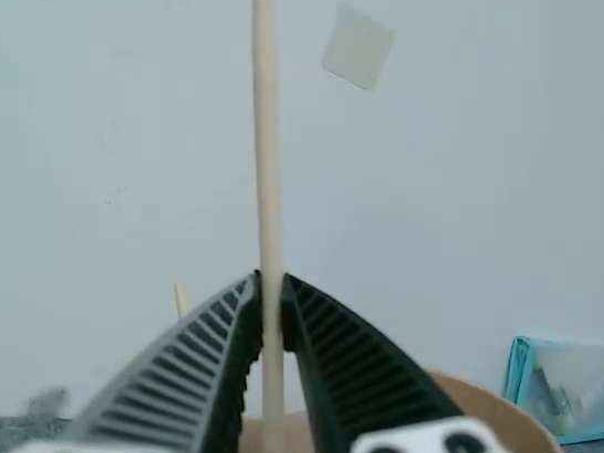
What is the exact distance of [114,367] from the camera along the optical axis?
1.432 feet

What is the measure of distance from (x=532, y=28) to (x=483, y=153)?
12.0 centimetres

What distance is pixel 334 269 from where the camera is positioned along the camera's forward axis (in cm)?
47.1

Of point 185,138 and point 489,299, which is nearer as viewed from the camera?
point 185,138

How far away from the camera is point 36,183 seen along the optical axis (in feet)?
1.255

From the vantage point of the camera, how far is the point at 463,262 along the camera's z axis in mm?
504

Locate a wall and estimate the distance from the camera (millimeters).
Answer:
(496, 176), 487 millimeters

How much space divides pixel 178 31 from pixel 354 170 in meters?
0.185

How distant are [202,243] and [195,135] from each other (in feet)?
0.301

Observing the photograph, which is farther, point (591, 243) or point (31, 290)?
point (591, 243)

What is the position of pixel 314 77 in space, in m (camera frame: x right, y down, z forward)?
(0.011, -0.126, 0.420)

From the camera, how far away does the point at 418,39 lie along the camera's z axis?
433mm

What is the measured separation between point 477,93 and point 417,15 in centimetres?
9.2

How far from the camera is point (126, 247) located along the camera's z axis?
1.357 ft

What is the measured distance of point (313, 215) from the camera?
1.483ft

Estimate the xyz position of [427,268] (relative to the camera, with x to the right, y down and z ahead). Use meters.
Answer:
(0.126, 0.042, 0.496)

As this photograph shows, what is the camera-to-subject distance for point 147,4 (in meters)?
0.371

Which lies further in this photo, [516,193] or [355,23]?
[516,193]
